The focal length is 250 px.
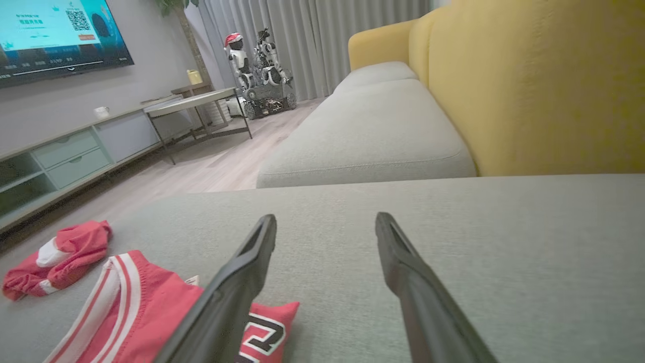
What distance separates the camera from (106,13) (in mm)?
2179

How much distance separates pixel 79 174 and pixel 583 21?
258.7 cm

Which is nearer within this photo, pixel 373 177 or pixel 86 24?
pixel 373 177

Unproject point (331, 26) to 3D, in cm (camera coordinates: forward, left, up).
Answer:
(325.0, -11.5, 231.8)

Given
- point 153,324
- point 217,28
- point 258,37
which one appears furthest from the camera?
point 217,28

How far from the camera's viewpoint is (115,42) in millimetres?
2264

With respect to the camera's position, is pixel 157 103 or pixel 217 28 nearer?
pixel 157 103

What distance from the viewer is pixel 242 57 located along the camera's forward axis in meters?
3.389

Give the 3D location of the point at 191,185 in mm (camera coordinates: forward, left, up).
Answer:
(1661, 882, 110)

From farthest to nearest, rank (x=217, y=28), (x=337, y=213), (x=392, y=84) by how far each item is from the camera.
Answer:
(x=217, y=28) → (x=392, y=84) → (x=337, y=213)

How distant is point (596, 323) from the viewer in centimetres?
16.8

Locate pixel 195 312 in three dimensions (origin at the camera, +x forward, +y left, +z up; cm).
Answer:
(6.4, 3.3, -2.9)

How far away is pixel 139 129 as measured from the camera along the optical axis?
2.208 metres

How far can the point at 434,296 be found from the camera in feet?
0.223

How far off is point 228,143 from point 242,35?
6.886ft

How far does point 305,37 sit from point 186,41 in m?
1.539

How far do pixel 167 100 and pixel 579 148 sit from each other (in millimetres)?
3049

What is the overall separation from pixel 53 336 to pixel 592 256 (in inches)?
22.57

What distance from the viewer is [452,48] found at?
2.556ft

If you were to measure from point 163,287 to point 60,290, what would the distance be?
0.838 ft

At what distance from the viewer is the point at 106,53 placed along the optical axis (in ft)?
7.152

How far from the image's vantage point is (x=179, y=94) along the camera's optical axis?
2715mm

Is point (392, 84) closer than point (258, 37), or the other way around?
point (392, 84)
